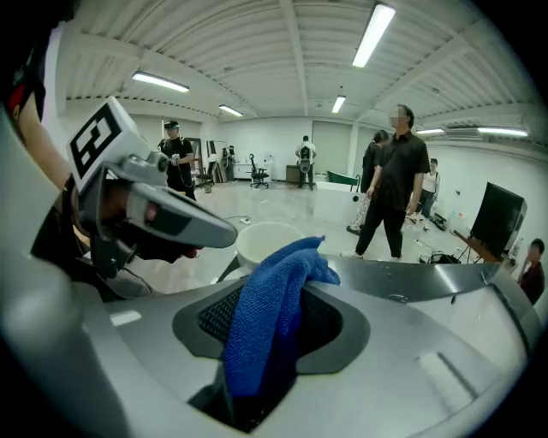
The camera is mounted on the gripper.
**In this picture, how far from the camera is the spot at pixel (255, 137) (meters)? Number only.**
4.491

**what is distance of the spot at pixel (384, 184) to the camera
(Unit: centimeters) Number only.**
81.4

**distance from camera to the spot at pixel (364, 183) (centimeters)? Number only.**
127.7

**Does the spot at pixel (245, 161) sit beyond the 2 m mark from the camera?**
yes

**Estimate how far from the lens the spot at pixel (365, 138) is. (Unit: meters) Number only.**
3.695

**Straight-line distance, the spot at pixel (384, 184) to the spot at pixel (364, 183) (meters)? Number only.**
0.508

